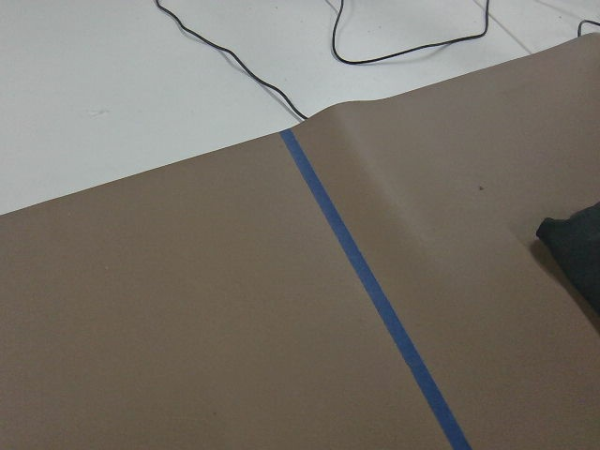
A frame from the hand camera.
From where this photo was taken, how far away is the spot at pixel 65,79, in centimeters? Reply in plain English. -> The distance from the camera to the spot at pixel 65,79 is 54.6 cm.
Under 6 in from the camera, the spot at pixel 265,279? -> No
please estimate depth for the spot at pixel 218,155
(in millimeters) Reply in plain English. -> The camera is separated from the spot at pixel 218,155 by 358 mm.
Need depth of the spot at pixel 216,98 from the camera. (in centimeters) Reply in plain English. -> The camera is separated from the spot at pixel 216,98 by 53.8 cm.
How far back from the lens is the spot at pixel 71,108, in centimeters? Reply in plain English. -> From where the picture was taken, the spot at pixel 71,108 is about 52.1 cm away.
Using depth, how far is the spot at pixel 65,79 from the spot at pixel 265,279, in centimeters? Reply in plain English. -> Measured in 3D, the distance from the spot at pixel 65,79 to the spot at pixel 265,279 is 42.7 cm.
